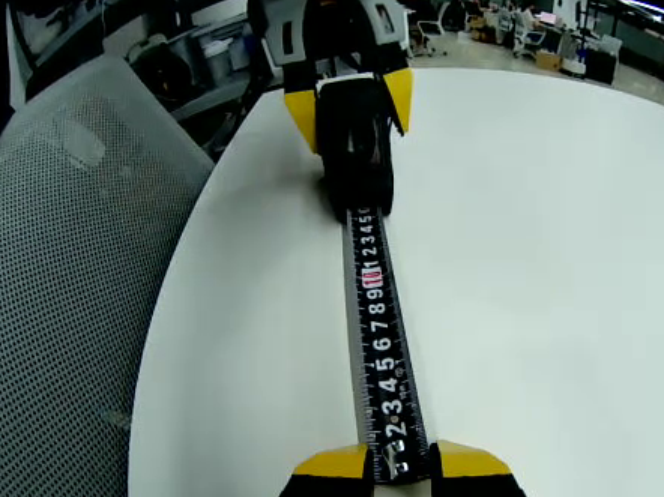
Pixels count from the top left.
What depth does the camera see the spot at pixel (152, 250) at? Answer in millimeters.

250

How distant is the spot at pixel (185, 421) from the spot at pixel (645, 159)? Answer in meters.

0.528

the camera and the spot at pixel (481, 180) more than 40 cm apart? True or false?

false

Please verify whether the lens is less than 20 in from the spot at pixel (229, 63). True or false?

false

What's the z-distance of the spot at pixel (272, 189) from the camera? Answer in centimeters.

27.6

